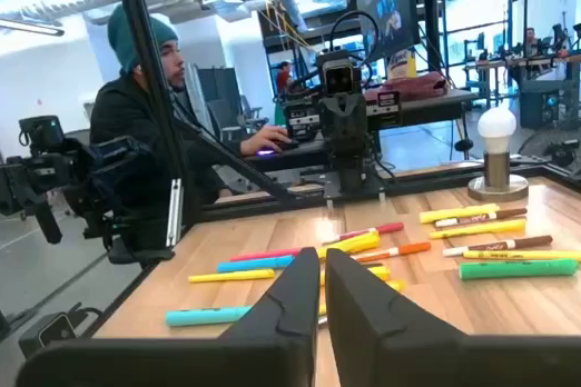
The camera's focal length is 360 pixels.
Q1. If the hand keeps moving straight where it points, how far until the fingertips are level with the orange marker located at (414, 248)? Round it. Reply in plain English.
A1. In the gripper's forward direction, the gap from the tips to the orange marker located at (414, 248) measures 0.36 m.

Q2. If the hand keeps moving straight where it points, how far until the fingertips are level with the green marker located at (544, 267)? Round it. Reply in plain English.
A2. The approach-axis offset between the TCP and the green marker located at (544, 267) is 0.26 m.

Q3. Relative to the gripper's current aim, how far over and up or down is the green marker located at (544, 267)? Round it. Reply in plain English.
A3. To aim the arm at the green marker located at (544, 267), jog it 0.28 m right and 0.15 m down.

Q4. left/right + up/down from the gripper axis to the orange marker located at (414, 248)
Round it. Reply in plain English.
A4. The alignment correction needed for the orange marker located at (414, 248) in the end effector's frame is 0.17 m right and 0.18 m down.

